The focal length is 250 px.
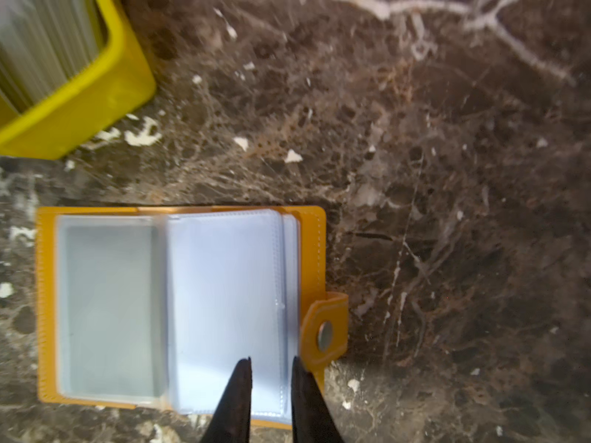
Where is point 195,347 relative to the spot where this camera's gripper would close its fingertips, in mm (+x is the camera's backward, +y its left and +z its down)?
(-27, 40, 6)

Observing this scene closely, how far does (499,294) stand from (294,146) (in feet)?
0.383

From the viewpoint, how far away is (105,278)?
12.2 centimetres

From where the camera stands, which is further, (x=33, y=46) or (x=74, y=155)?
(x=74, y=155)

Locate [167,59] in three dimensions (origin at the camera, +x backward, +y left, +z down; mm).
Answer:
(-132, 71, -83)

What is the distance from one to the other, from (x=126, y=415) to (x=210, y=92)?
17.8 cm

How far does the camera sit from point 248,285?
11.9 cm

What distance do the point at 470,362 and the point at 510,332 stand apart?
0.073 ft

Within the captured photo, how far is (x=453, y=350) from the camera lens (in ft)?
0.411

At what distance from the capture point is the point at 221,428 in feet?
0.188

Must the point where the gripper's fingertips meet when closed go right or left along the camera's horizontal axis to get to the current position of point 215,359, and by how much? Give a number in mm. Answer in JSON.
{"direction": "left", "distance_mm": 29}

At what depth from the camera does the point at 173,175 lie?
0.432 feet

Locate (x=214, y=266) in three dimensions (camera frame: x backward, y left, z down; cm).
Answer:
(-12.0, 4.1, 2.1)

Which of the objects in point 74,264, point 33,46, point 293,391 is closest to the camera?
point 293,391

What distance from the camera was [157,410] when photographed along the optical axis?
13.0cm

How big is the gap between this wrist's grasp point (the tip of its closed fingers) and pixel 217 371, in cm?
4.2

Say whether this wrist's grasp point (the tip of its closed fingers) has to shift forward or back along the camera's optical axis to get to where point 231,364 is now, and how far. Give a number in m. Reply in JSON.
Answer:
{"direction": "forward", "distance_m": 0.027}

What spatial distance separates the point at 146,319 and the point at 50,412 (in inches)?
3.78

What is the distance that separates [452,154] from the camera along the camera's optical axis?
0.127 metres

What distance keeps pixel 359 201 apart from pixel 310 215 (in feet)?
0.086

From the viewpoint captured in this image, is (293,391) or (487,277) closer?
(293,391)

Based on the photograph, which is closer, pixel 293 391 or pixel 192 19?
pixel 293 391

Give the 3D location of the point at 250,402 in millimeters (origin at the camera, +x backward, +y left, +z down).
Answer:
(-75, 14, 53)

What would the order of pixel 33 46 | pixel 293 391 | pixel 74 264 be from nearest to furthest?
1. pixel 293 391
2. pixel 33 46
3. pixel 74 264

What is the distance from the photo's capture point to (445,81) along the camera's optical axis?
12.8cm

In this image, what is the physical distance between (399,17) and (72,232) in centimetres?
19.7

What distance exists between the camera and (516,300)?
0.409 ft
